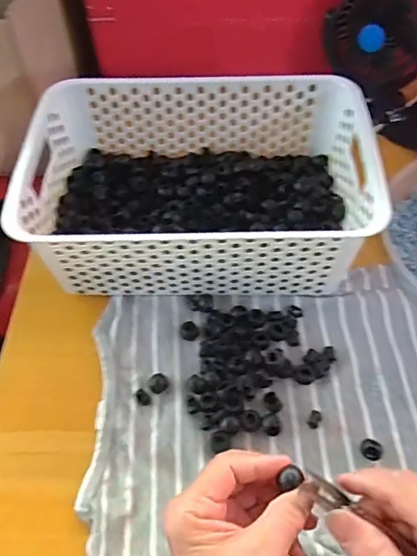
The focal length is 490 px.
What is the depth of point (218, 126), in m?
0.423
